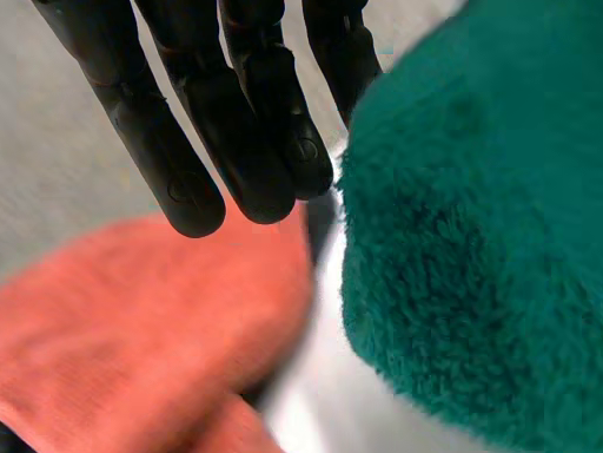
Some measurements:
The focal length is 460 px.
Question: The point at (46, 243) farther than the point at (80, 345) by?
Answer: 325mm

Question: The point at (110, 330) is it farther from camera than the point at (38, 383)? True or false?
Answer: true

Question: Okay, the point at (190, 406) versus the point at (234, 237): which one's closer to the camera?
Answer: the point at (190, 406)

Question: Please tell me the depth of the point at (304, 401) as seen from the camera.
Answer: 248mm

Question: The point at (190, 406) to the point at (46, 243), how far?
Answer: 560mm

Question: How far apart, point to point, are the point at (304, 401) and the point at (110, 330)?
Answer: 191mm

